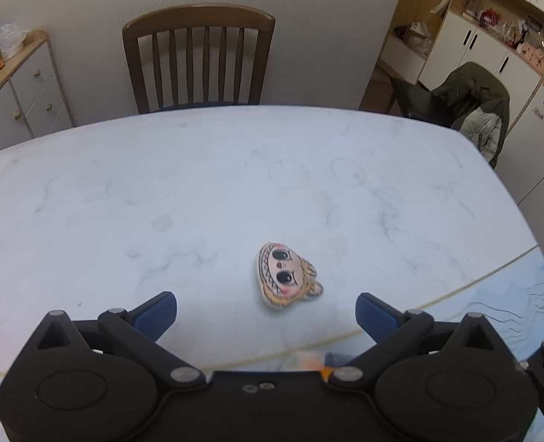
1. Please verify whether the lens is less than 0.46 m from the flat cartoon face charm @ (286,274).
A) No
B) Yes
B) Yes
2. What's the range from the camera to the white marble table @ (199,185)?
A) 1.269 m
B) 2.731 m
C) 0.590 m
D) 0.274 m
D) 0.274 m
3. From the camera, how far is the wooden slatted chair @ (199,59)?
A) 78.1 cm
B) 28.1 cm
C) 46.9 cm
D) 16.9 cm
A) 78.1 cm
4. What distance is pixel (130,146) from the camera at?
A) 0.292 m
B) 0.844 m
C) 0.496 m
A) 0.292 m
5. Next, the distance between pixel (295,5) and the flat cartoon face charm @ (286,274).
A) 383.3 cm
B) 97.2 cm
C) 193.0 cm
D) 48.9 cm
B) 97.2 cm
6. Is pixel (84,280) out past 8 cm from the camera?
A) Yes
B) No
A) Yes
